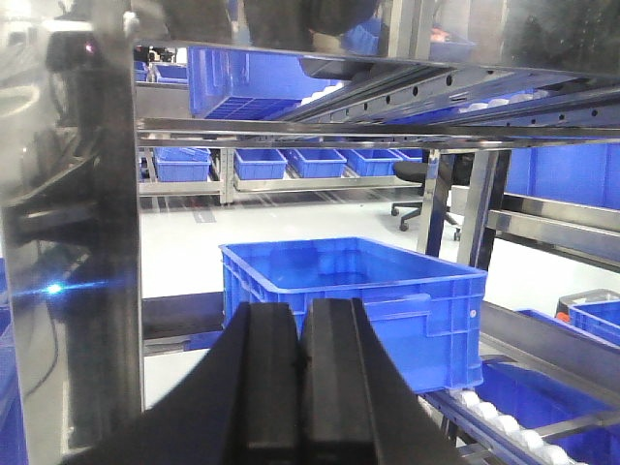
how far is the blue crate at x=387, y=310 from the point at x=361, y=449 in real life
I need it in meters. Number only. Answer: 0.577
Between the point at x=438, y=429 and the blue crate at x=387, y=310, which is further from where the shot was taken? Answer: blue crate at x=387, y=310
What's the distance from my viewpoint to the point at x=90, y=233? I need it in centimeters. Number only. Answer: 14.7
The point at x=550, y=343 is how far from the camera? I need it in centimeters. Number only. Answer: 84.6
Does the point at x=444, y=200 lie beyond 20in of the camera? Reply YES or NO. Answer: YES
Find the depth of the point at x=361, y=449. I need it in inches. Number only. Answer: 2.8
